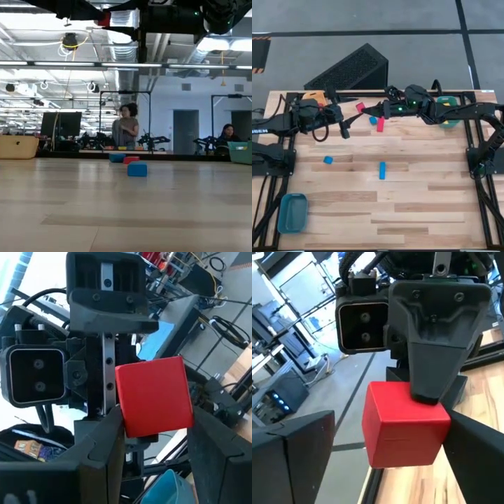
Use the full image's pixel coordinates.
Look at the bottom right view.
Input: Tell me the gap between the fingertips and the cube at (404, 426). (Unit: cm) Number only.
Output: 2.0
